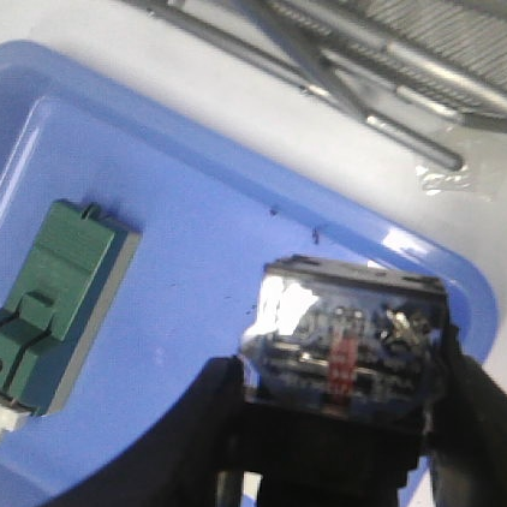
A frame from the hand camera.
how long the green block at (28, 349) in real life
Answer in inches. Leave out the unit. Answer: 4.4
